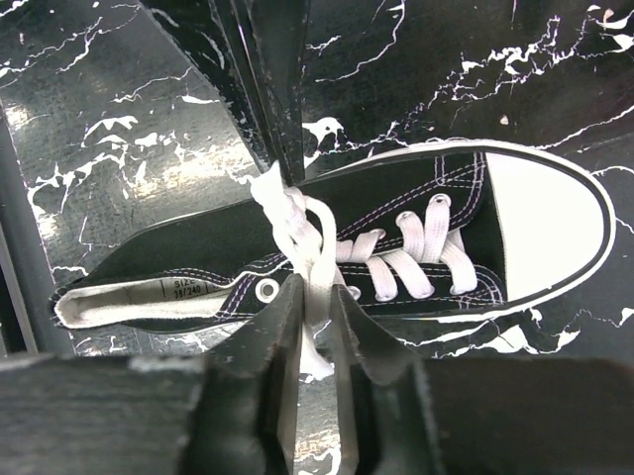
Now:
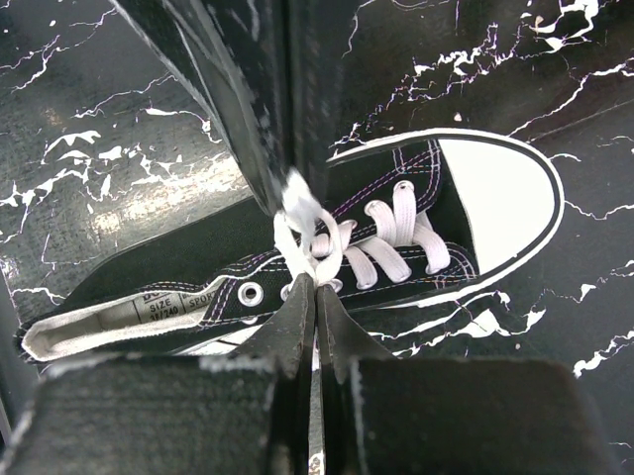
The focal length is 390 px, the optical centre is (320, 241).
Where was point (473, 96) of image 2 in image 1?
[523, 98]
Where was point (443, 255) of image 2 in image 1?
[470, 278]
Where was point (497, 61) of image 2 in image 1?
[555, 60]
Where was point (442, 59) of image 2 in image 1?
[493, 56]
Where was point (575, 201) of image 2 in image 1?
[625, 219]
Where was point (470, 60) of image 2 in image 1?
[524, 58]
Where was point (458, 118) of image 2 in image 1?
[504, 121]
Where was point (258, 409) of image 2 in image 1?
on the gripper
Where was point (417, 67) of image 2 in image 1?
[465, 64]
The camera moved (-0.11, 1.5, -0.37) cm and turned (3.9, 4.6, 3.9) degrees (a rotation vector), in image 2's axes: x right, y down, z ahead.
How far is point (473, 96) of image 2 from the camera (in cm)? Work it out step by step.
Match in image 1: (523, 98)
Lens distortion: small
Corrected for the turn = (523, 98) rotated by (-3.9, -4.6, -3.9) degrees = (472, 120)
Shift in y = 120 - 96 = 24 px
Pixels from centre = 120 - 241 = -121 px
Depth = (focal length * move down - pixels from centre * move ahead) / shift = (390 * 1.5 - (-121) * (-0.37)) / 24 = (585 - 44.77) / 24 = 540.23 / 24 = 22.5 cm
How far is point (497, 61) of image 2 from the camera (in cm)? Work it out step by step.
Match in image 1: (555, 60)
Lens distortion: small
Corrected for the turn = (555, 60) rotated by (-3.9, -4.6, -3.9) degrees = (497, 85)
Shift in y = 85 - 61 = 24 px
Pixels from centre = 85 - 241 = -156 px
Depth = (focal length * move down - pixels from centre * move ahead) / shift = (390 * 1.5 - (-156) * (-0.37)) / 24 = (585 - 57.72) / 24 = 527.28 / 24 = 22.0 cm
